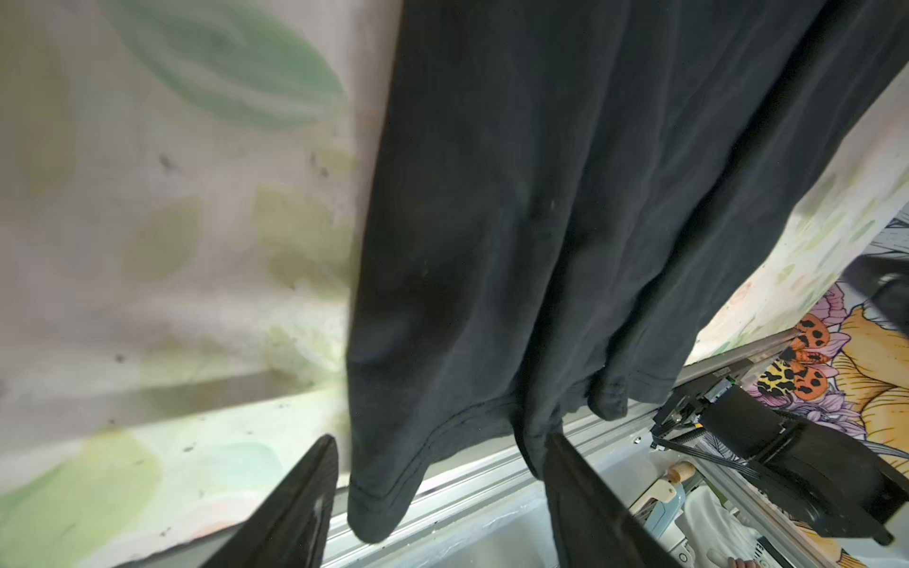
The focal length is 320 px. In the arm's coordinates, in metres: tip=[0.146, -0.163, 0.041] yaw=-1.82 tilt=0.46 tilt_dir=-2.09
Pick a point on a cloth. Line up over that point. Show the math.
Cloth: at (585, 192)
Going straight down, the gripper lands at: (416, 405)
Offset right in the image ≈ 0.061 m
Offset up in the image ≈ 0.060 m
Image right, in the arm's axes = (cos(yaw), sin(yaw)) = (cos(-1.82), sin(-1.82)) = (-0.247, -0.969)
Image up, in the arm's axes = (-sin(yaw), cos(yaw)) = (0.969, -0.247)
Move = offset right × image right + offset up × image up = 0.061 × (-0.247, -0.969) + 0.060 × (0.969, -0.247) = (0.043, -0.074) m
New position = tip + move = (0.146, -0.163) + (0.043, -0.074) = (0.189, -0.237) m
Distance to move = √(0.043² + (-0.074)²) = 0.086 m
Lined up to begin with (within 0.02 m)? 0.086 ≥ 0.02, so no
